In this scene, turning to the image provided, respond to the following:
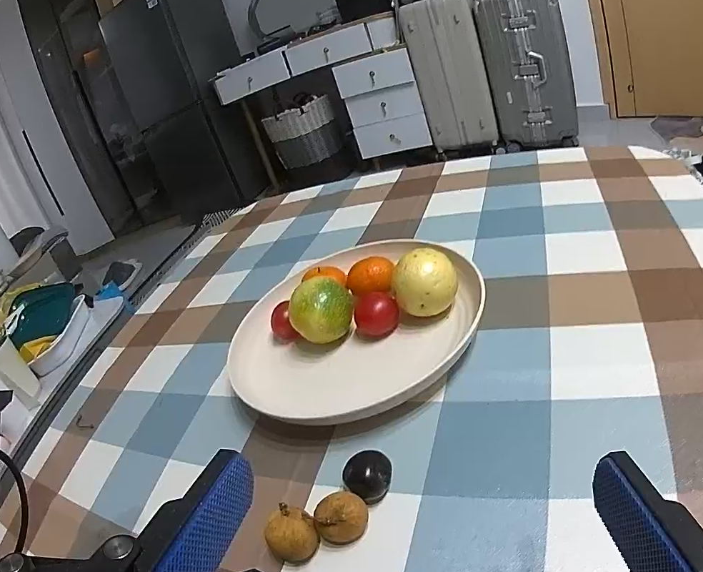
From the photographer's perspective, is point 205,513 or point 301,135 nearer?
point 205,513

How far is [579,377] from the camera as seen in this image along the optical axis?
24.5 centimetres

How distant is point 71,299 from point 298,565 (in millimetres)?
949

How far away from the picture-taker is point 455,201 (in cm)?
52.1

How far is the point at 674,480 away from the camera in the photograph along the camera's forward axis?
0.163 meters

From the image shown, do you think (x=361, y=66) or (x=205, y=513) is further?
(x=361, y=66)

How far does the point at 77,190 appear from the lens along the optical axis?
311.9 cm

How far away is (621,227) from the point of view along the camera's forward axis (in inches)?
14.48

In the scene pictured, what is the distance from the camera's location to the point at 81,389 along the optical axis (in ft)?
1.513

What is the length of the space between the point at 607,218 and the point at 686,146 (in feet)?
6.104

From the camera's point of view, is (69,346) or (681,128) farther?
(681,128)

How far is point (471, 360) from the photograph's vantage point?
29.0cm

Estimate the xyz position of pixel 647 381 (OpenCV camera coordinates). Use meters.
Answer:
(0.180, 0.056, 0.220)

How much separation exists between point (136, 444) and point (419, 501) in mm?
266

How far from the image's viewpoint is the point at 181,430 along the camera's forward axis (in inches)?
13.24

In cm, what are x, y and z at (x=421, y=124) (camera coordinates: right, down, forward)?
(32.2, -80.1, 205.0)

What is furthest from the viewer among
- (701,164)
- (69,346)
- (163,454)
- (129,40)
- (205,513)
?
(129,40)

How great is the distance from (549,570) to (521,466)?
64 millimetres

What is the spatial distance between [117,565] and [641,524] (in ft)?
0.344

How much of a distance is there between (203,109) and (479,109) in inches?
58.41

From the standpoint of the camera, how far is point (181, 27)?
2041mm

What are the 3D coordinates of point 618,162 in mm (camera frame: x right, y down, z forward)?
(353, -180, 503)

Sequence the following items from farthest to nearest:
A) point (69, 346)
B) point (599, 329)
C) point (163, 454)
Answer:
point (69, 346), point (163, 454), point (599, 329)
